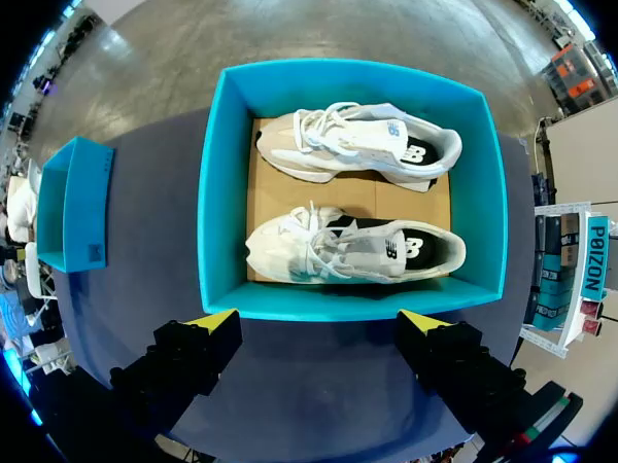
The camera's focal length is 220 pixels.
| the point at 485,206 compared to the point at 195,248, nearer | The point at 485,206. |
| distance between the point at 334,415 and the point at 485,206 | 19.2 inches. |
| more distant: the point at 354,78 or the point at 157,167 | The point at 157,167. |
